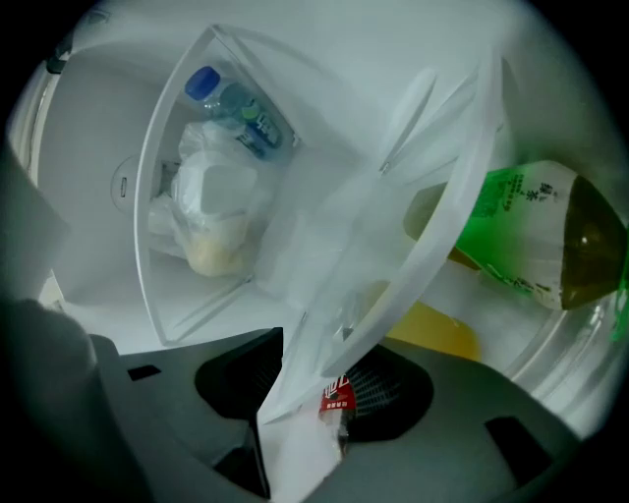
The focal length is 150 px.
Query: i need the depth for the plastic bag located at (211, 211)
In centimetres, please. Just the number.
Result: 18.2
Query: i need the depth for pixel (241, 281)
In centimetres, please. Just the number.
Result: 38.2
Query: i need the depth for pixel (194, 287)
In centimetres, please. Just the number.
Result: 29.3
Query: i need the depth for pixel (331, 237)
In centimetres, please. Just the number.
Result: 33.3
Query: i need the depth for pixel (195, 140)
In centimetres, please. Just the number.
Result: 12.8
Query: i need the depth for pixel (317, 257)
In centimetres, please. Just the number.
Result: 35.2
